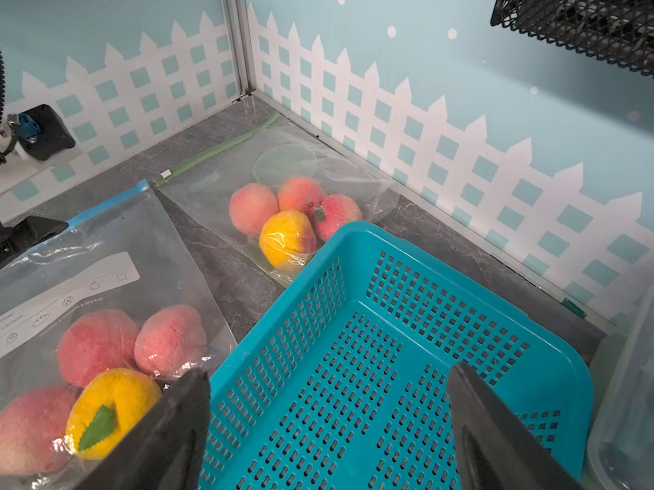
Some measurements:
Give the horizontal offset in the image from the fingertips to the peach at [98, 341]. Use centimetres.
24.2 left
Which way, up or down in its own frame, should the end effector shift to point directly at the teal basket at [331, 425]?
down
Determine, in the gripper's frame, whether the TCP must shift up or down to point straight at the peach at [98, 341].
down
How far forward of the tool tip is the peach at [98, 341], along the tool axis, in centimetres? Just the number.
19.5
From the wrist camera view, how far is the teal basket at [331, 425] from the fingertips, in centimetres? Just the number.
31.2
